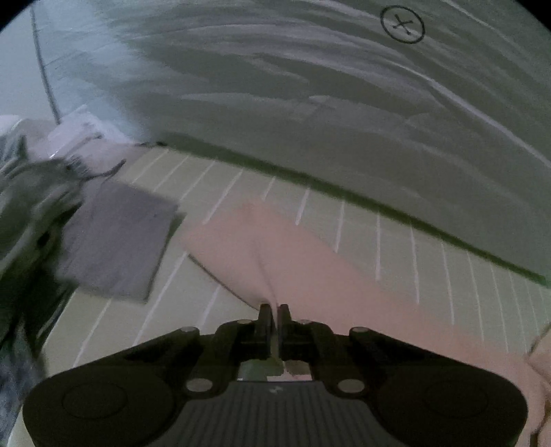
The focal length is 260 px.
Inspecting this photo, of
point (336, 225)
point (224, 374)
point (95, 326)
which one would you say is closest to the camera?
point (224, 374)

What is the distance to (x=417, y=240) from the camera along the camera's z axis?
0.782 feet

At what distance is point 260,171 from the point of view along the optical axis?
0.28m

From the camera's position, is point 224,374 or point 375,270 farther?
point 375,270

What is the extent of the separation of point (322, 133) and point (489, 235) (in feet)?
0.73

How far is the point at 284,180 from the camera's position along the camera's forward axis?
27.8cm

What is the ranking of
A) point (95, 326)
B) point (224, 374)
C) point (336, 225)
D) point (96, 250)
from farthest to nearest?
point (336, 225), point (96, 250), point (95, 326), point (224, 374)

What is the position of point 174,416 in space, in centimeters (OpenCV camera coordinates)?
(-2.4, 3.9, 4.4)

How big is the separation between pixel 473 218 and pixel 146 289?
321mm

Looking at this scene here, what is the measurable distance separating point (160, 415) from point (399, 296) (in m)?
0.20

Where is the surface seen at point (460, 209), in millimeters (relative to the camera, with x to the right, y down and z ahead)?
(188, -35, 214)

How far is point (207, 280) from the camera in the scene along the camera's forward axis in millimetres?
188

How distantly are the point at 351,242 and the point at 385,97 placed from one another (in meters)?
0.13

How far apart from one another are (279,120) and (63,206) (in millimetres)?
223

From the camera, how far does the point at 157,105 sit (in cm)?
26.0

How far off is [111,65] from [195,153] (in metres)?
0.19

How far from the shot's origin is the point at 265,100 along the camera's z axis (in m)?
0.21

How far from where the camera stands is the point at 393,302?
0.613 ft

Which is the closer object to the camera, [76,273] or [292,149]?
[76,273]

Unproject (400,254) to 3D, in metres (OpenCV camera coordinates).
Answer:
(0.116, 0.010, 0.225)

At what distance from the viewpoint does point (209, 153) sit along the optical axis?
0.977 feet

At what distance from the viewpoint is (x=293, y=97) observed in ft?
0.66

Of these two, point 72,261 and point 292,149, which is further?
point 292,149
